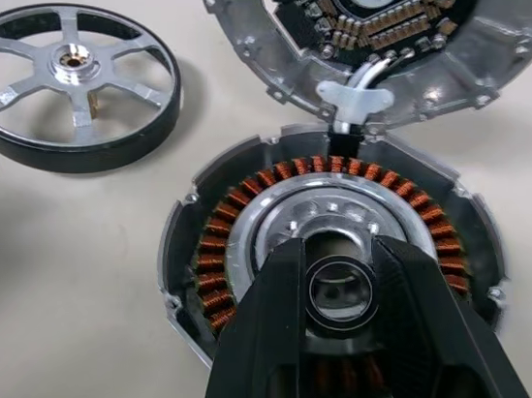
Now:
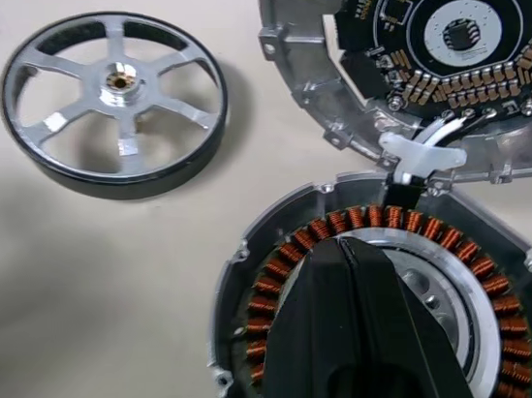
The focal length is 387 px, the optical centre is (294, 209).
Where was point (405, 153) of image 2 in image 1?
[340, 99]
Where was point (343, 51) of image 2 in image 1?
[277, 4]
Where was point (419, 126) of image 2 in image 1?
[349, 73]
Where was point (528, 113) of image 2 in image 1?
[439, 47]
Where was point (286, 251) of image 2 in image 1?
[235, 197]
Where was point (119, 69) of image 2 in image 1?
[73, 50]
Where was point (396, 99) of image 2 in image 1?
[327, 47]
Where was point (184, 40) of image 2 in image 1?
[137, 30]
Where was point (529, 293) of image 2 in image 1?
[460, 217]
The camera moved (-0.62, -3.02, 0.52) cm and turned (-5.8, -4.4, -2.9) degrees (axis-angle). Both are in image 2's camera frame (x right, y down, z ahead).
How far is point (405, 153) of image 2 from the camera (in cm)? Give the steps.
Same point in image 1: (340, 99)
Lens distortion: small
Corrected for the turn = (340, 99) rotated by (5.8, 4.4, 2.9) degrees = (379, 57)
Shift in y = 57 − 153 = -96 px
Pixels from centre = 57 − 209 = -152 px
Depth = (focal length × move down − pixels from centre × move ahead) ÷ shift = (387 × (-3.02) − (-152) × 0.52) ÷ (-96) = (-1168.74 − (-79.04)) ÷ (-96) = -1089.7 ÷ (-96) = 11.4 cm
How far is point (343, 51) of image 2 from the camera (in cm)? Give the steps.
Same point in image 1: (277, 4)
Lens distortion: small
Corrected for the turn = (277, 4) rotated by (5.8, 4.4, 2.9) degrees = (319, -49)
Shift in y = -49 − 51 = -100 px
Pixels from centre = -49 − 209 = -258 px
Depth = (focal length × move down − pixels from centre × move ahead) ÷ shift = (387 × (-3.02) − (-258) × 0.52) ÷ (-100) = (-1168.74 − (-134.16)) ÷ (-100) = -1034.58 ÷ (-100) = 10.3 cm
